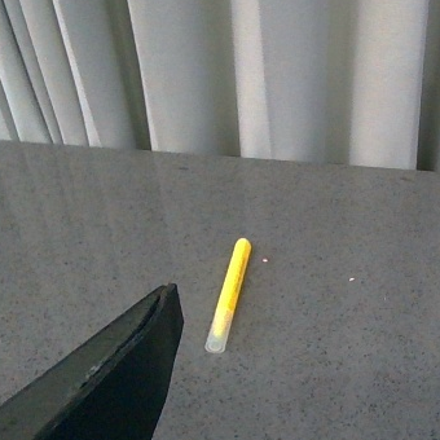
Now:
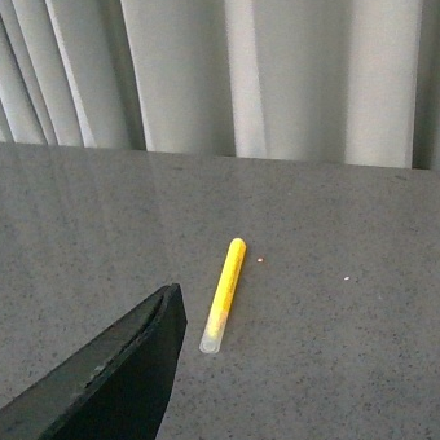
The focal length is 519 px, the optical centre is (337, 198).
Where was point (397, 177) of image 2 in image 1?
[402, 179]
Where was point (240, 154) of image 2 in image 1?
[244, 154]
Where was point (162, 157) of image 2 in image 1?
[167, 156]
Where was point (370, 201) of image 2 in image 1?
[375, 202]
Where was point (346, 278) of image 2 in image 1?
[351, 279]
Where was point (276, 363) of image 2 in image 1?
[281, 363]
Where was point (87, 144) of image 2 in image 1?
[92, 143]
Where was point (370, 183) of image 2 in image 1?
[375, 184]
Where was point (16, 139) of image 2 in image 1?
[21, 138]
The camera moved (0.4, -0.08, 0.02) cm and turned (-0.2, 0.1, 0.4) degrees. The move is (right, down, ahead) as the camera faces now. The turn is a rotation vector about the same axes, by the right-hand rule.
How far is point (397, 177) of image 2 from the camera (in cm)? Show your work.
Same point in image 1: (402, 179)
Lens distortion: small
With the camera's turn undone = (402, 179) rotated by (0.2, -0.1, -0.4) degrees = (401, 177)
Parallax in x = 401 − 397 = 4 px, too small to triangulate
Depth ≈ 66.2 cm
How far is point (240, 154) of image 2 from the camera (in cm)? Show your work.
Same point in image 1: (244, 154)
Lens distortion: small
With the camera's turn undone = (244, 154) rotated by (0.2, -0.1, -0.4) degrees = (243, 153)
Parallax in x = 243 − 240 = 3 px, too small to triangulate
Depth ≈ 69.6 cm
